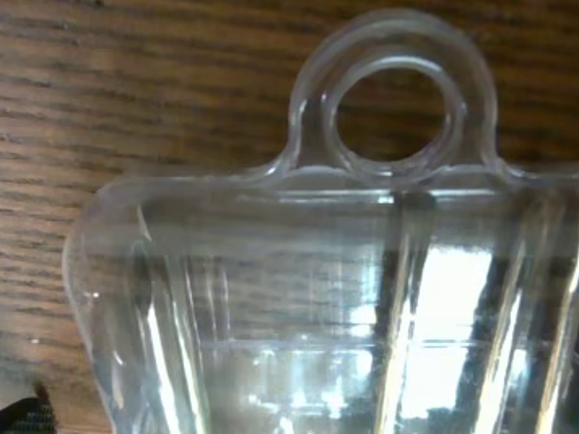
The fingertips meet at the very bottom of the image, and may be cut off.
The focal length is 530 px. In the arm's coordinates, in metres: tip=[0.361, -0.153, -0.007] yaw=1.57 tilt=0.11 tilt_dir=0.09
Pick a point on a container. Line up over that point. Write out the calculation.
Container: at (389, 335)
Spot straight below the gripper: (306, 427)
Gap right in the picture ≈ 0.013 m
Gap up in the picture ≈ 0.022 m
Picture right, in the arm's axes = (cos(yaw), sin(yaw)) = (cos(1.57), sin(1.57)) = (0.001, 1.000)
Picture up, in the arm's axes = (-sin(yaw), cos(yaw)) = (-1.000, 0.001)
Move = gap right × picture right + gap up × picture up = 0.013 × (0.001, 1.000) + 0.022 × (-1.000, 0.001) = (-0.022, 0.013) m
Goal = tip + move = (0.361, -0.153) + (-0.022, 0.013) = (0.339, -0.140) m
Length of the move = √((-0.022)² + 0.013²) = 0.026 m
Lined up already (within 0.02 m)? 0.026 ≥ 0.02, so no
